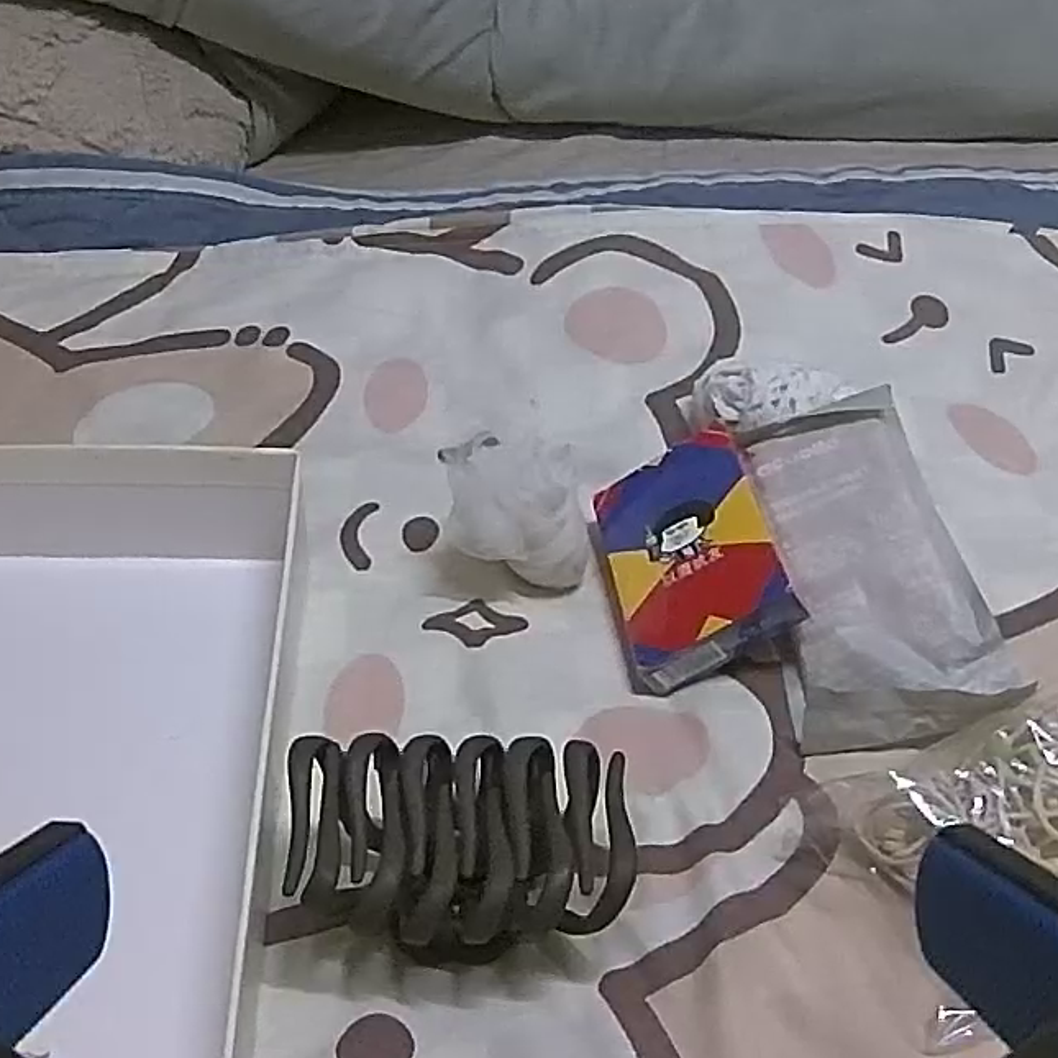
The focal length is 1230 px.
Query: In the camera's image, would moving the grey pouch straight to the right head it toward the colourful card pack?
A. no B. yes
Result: A
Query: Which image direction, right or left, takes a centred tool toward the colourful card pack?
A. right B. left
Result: A
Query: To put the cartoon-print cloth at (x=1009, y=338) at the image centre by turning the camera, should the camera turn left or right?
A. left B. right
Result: B
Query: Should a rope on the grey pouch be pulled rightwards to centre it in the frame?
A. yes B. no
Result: B
